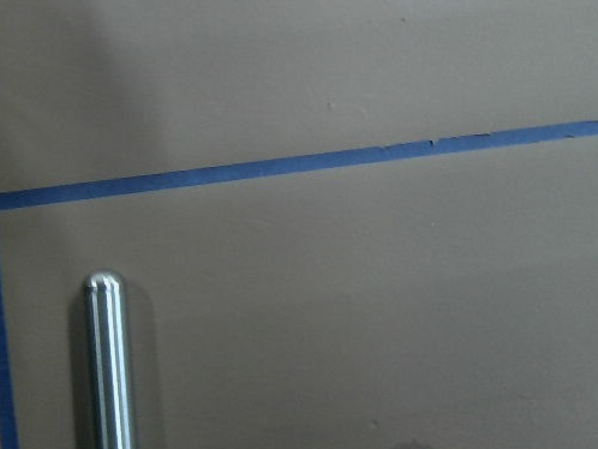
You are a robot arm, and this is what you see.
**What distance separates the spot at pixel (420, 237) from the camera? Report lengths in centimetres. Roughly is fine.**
Around 34 centimetres.

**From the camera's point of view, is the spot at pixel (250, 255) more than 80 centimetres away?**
No.

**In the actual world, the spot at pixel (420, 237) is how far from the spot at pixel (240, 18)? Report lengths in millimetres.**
Around 170 millimetres.

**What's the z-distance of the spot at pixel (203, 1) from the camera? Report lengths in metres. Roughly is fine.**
Around 0.33 metres.

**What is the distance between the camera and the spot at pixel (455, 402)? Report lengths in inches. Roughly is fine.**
Around 13 inches.

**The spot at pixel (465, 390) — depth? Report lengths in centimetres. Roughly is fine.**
Around 34 centimetres.

